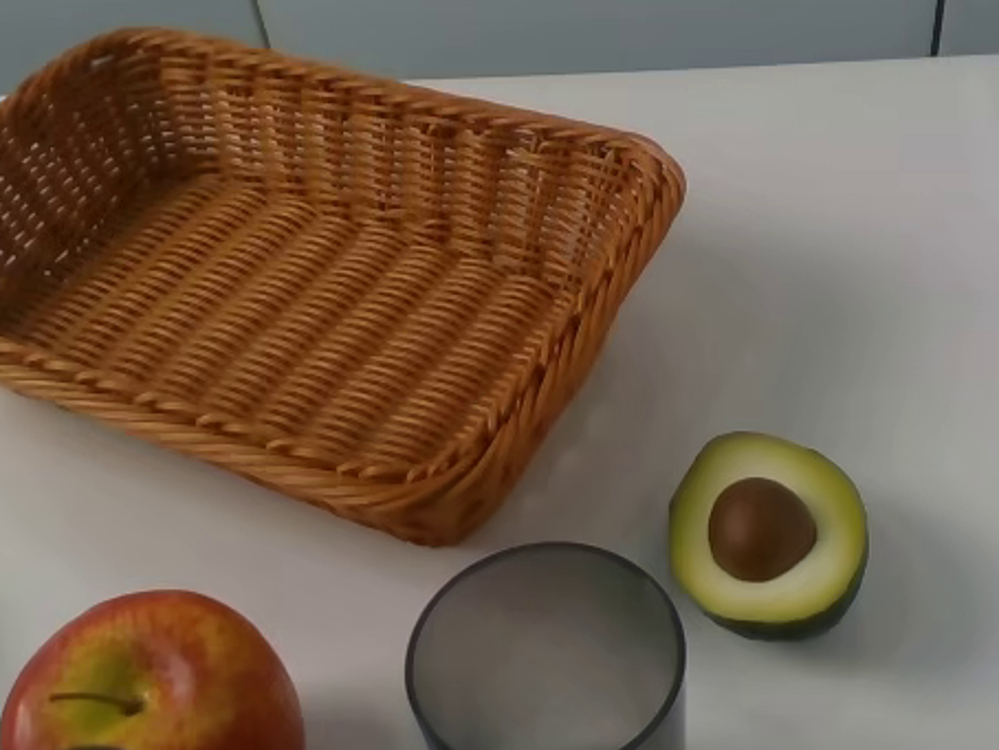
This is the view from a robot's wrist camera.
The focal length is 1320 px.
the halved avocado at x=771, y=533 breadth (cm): 6.9
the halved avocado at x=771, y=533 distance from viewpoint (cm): 41.5
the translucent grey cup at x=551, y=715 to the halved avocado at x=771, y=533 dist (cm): 8.8
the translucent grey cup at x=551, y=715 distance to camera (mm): 402
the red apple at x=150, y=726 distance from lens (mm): 356
